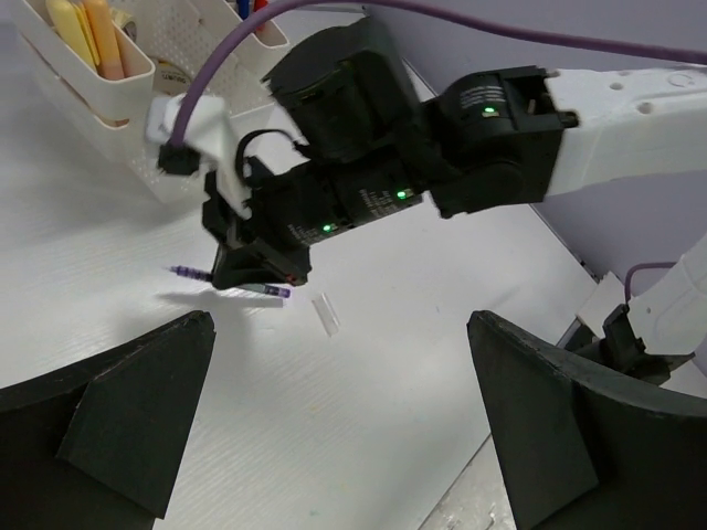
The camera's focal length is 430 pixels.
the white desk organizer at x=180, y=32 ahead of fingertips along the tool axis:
15.9 in.
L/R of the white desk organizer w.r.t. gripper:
Left.
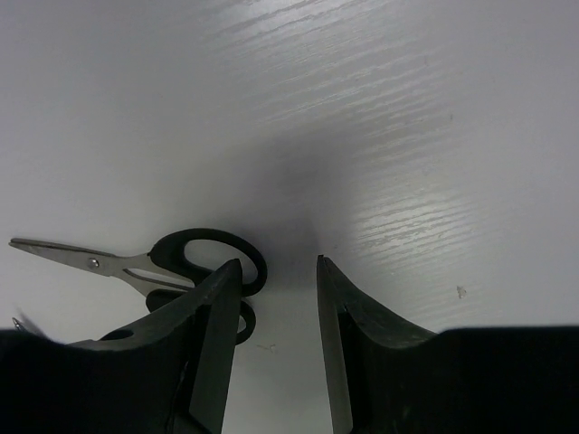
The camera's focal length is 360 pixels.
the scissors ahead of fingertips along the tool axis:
0.4 in.
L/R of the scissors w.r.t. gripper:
Left.
